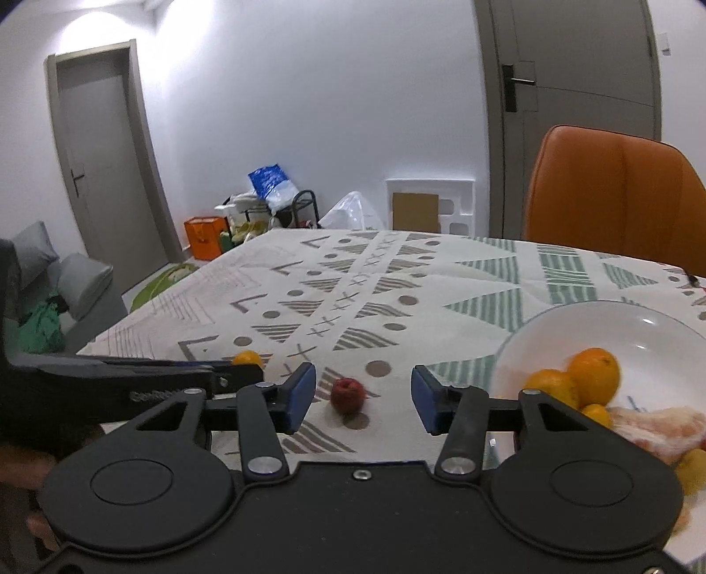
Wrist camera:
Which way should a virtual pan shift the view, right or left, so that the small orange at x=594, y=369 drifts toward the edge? Left.
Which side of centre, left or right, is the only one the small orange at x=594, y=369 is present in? Right.
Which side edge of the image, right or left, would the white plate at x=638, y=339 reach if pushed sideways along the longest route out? Left.
